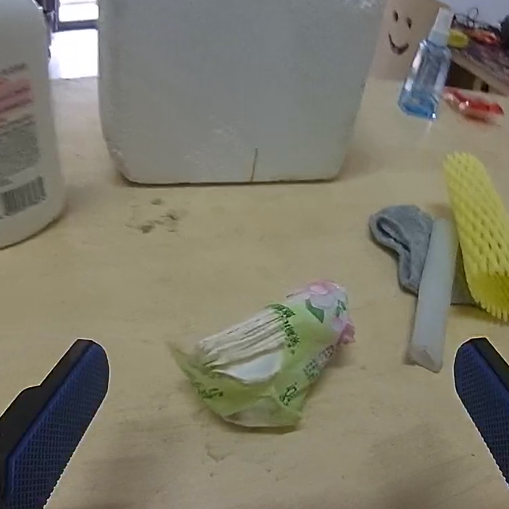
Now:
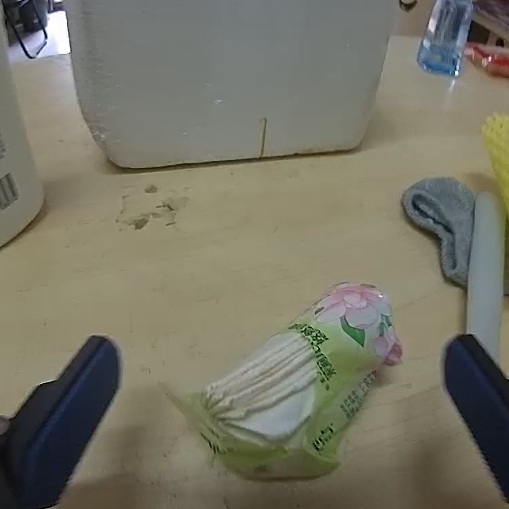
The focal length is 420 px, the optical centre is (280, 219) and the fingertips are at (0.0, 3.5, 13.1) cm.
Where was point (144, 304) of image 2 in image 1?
[148, 292]
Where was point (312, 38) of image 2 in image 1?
[298, 83]
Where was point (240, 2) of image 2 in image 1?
[242, 50]
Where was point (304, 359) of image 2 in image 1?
[275, 327]
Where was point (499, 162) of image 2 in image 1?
[454, 191]
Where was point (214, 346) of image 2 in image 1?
[205, 325]
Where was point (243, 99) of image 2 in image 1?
[239, 131]
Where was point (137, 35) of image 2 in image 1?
[156, 72]
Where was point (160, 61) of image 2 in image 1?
[173, 95]
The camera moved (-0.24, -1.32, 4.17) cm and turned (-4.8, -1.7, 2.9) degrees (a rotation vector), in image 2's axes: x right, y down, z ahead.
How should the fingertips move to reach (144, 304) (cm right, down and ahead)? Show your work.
Same point in image 1: (148, 292)
Lens distortion: small
Corrected for the turn = (148, 292) rotated by (4.8, 1.7, -2.9) degrees = (166, 262)
Disparity in y = 262 - 304 = -42 px
Pixels from centre = 262 - 219 = 43 px
Depth = (focal length · move down - pixels from centre · move ahead) / disparity = (420 · (-1.32) - 43 · 4.17) / (-42) = (-554.4 - 179.31) / (-42) = -733.71 / (-42) = 17.5 cm
Right of the camera ≈ -6.0 cm
Down from the camera ≈ 3.7 cm
From the fingertips = (right, down, depth) - fingertips = (-6.0, 3.7, 17.5) - (0.0, 3.5, 13.1) = (-6.0, 0.2, 4.4) cm
Is that point where the fingertips would close? no
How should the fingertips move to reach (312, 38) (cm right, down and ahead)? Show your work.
Same point in image 1: (298, 83)
Lens distortion: too large to triangulate
Depth ≈ 20.1 cm
Right of the camera ≈ 1.6 cm
Down from the camera ≈ -9.3 cm
From the fingertips = (right, down, depth) - fingertips = (1.6, -9.3, 20.1) - (0.0, 3.5, 13.1) = (1.6, -12.8, 7.0) cm
Is that point where the fingertips would close? no
